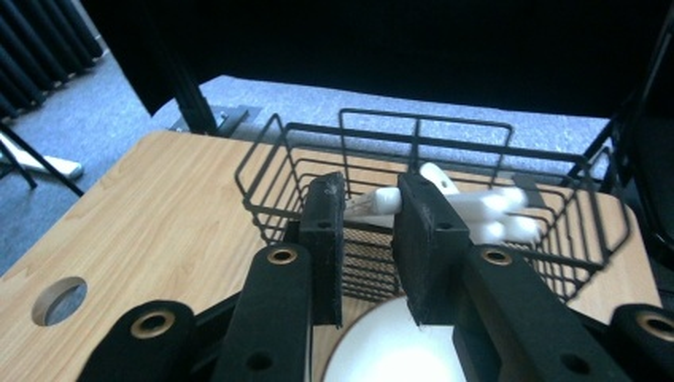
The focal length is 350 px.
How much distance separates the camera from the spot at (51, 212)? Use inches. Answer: Its depth is about 49.7 in.
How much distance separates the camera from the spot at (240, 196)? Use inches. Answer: Its depth is about 15.6 in.
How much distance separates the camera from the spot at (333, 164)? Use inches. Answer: Its depth is about 15.8 in.
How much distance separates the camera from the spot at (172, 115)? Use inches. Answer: Its depth is about 63.1 in.
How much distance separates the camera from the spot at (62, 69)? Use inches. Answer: Its depth is about 73.0 in.
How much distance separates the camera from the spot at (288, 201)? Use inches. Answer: Its depth is about 15.1 in.
